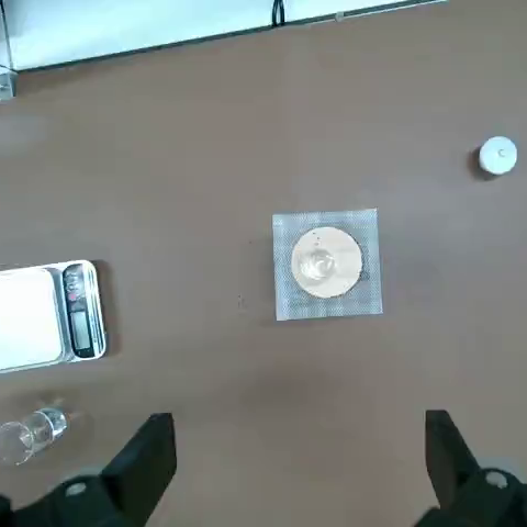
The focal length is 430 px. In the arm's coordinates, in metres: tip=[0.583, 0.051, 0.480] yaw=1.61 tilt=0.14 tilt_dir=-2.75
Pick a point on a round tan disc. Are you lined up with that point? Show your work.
Round tan disc: at (327, 257)
Going straight down, the gripper lands at: (336, 315)
Offset right in the image ≈ -0.009 m
Offset up in the image ≈ 0.069 m
Image right, in the arm's axes = (cos(yaw), sin(yaw)) = (cos(1.61), sin(1.61)) = (-0.039, 0.999)
Image up, in the arm's axes = (-sin(yaw), cos(yaw)) = (-0.999, -0.039)
Move = offset right × image right + offset up × image up = -0.009 × (-0.039, 0.999) + 0.069 × (-0.999, -0.039) = (-0.069, -0.012) m
Goal = tip + move = (0.583, 0.051) + (-0.069, -0.012) = (0.514, 0.039) m
Length of the move = √((-0.069)² + (-0.012)²) = 0.070 m
Lined up (within 0.02 m)? 0.070 ≥ 0.02, so no
